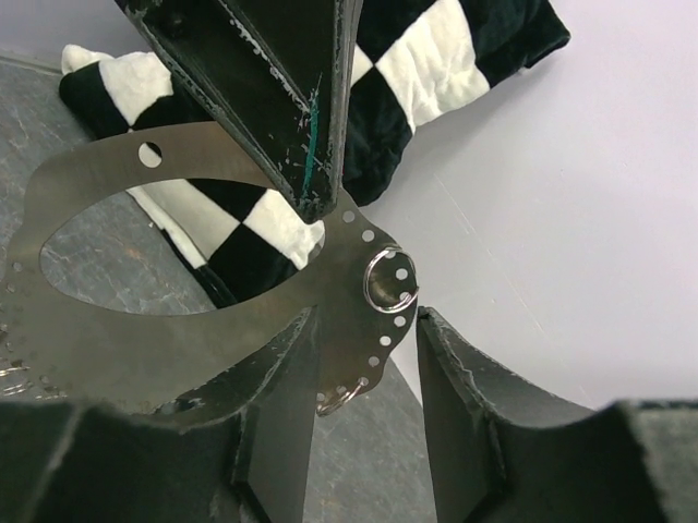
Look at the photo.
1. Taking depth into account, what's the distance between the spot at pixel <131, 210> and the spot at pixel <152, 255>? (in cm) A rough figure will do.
Approximately 6 cm.
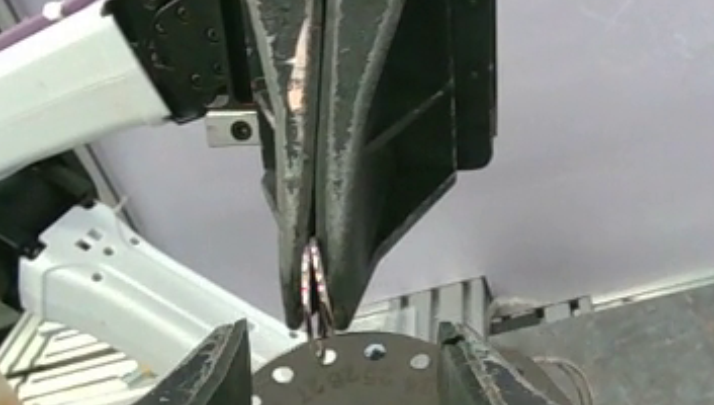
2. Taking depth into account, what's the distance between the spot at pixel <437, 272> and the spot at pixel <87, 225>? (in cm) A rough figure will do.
Approximately 38 cm.
